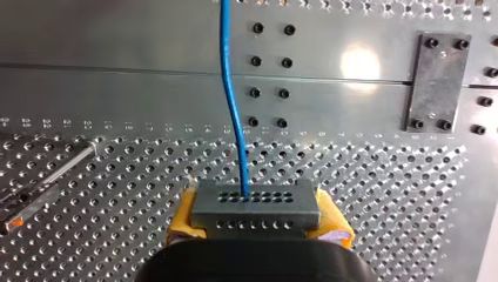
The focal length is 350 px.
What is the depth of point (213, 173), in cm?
38.0
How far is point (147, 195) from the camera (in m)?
0.38
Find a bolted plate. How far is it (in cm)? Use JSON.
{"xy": [435, 82], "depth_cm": 35.8}
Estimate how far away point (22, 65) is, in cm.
33.7
